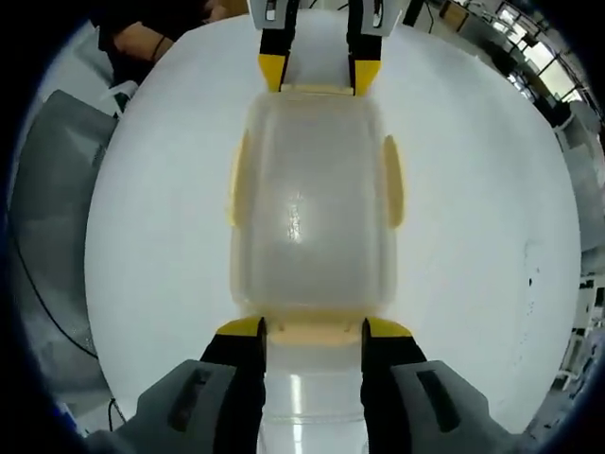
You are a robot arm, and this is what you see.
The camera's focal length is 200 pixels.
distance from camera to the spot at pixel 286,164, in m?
0.137 meters.

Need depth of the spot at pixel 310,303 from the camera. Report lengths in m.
0.124 meters.

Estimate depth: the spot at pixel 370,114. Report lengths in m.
0.149 meters.

